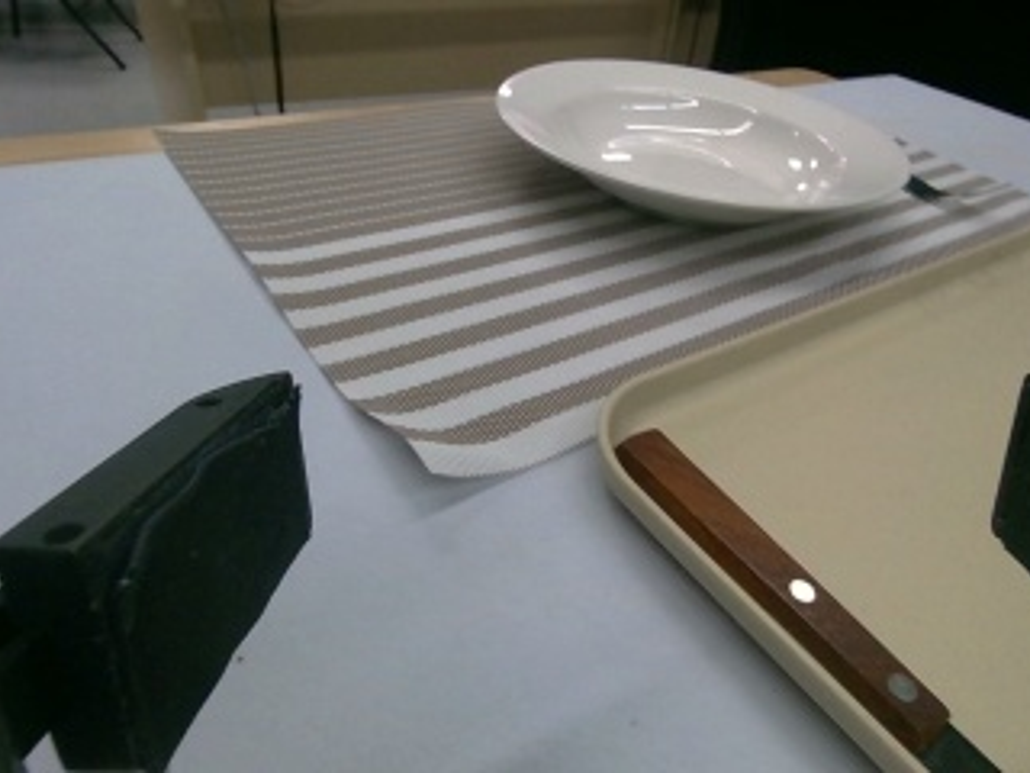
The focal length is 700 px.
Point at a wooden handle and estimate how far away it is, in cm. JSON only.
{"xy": [693, 500], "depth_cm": 17.9}
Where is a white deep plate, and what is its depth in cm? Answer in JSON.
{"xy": [716, 149], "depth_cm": 41.6}
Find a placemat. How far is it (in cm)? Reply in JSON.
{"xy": [484, 291], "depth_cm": 27.3}
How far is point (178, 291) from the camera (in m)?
0.249
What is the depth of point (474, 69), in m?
1.634
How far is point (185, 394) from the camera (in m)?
0.207
